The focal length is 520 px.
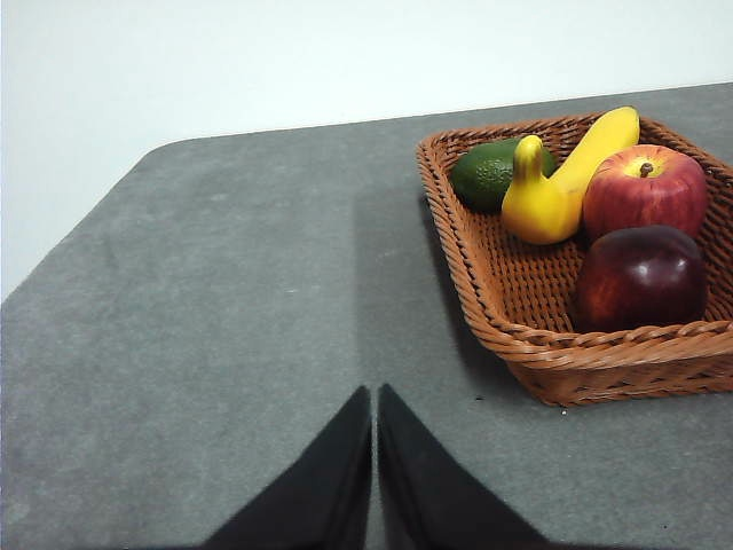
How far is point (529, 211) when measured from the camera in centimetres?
32.4

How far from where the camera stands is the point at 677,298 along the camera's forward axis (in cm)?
24.6

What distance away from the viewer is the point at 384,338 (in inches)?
12.73

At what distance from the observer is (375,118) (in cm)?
71.5

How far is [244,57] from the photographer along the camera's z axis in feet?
2.179

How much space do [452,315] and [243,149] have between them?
436 mm

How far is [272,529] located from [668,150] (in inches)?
13.60

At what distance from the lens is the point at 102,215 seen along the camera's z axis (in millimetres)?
522

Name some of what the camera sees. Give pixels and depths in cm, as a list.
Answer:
- red apple (644, 189): 30.3 cm
- banana (596, 142): 38.9 cm
- woven brown basket (481, 276): 25.9 cm
- yellow gourd (537, 201): 32.0 cm
- green avocado (491, 172): 39.8 cm
- plum (640, 279): 24.8 cm

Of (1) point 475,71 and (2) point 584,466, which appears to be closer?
(2) point 584,466

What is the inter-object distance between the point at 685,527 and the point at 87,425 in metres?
0.292

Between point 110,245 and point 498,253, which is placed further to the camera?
point 110,245

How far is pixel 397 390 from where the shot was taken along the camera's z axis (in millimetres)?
286

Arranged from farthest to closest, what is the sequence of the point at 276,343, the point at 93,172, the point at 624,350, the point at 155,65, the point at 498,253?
the point at 93,172
the point at 155,65
the point at 498,253
the point at 276,343
the point at 624,350

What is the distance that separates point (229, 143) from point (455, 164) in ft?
1.215

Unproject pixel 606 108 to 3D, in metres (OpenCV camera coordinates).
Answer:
(0.294, -0.213, 0.665)

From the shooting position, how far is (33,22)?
628 mm

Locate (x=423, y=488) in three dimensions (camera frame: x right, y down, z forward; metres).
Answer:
(0.007, 0.032, 0.078)
